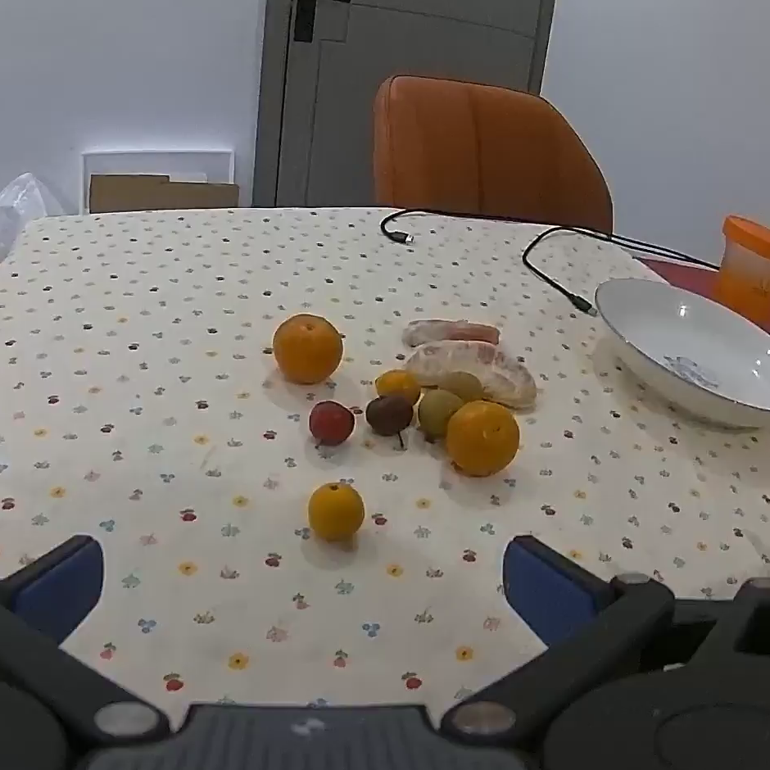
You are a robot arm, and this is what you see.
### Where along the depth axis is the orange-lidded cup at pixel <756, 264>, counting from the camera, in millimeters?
~512 millimeters

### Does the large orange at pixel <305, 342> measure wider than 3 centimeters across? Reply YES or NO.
YES

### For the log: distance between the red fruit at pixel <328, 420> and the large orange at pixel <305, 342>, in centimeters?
~6.0 centimeters

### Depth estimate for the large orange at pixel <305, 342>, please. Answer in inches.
~14.1 inches

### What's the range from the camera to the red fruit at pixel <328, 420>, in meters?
~0.318 meters

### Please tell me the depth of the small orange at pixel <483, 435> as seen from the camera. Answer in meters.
~0.301 meters

